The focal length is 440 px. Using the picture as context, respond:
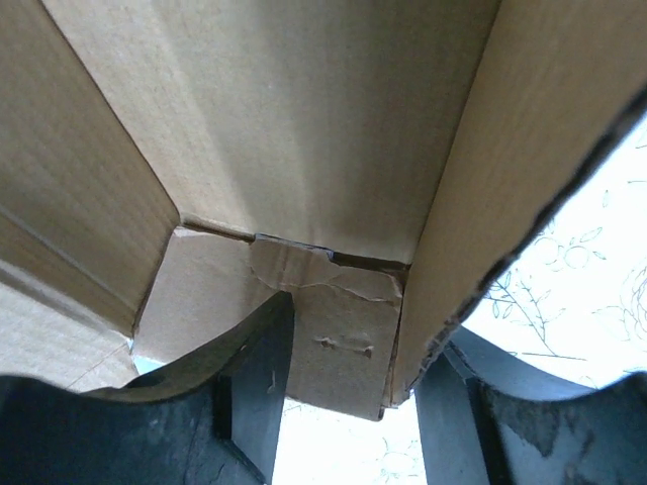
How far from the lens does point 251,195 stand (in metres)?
0.134

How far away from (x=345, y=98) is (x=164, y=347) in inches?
3.98

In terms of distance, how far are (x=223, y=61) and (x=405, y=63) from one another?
3.7 centimetres

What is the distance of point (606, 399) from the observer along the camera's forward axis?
3.7 centimetres

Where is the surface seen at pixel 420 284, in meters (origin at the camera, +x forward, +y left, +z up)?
(0.113, -0.025, -0.011)

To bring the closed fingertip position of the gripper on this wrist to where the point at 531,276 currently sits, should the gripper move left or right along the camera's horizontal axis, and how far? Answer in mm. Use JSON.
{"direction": "right", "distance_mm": 64}

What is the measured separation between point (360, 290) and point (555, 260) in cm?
7.0

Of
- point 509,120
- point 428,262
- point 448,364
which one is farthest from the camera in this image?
point 428,262

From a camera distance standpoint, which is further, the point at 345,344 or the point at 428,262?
the point at 345,344

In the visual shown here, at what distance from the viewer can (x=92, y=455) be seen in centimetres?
4.4

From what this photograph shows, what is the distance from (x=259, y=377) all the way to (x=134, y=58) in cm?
7.5

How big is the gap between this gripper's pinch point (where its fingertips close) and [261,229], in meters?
0.039

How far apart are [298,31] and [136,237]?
0.288ft

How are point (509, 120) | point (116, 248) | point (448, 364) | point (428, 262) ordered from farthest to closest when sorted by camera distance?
point (116, 248) → point (428, 262) → point (448, 364) → point (509, 120)

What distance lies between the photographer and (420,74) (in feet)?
0.261

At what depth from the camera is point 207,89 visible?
0.326 feet

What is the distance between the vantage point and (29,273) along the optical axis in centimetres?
10.6

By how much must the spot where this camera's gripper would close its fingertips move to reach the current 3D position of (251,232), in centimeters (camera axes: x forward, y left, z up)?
(0.7, 3.4, 2.3)

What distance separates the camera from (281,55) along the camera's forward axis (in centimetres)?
8.5

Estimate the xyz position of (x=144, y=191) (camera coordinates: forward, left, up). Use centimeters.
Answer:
(13.7, 5.4, 1.6)

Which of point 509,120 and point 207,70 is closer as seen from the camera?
point 509,120

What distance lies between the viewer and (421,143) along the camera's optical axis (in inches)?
3.77

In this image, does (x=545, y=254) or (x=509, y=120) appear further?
(x=545, y=254)

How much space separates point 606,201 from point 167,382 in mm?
143

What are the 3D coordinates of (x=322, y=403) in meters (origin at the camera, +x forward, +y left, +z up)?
(0.143, 0.000, -0.053)

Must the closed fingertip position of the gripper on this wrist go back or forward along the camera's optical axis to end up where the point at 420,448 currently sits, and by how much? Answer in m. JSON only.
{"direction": "forward", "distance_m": 0.020}

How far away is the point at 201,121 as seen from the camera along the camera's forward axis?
0.362ft
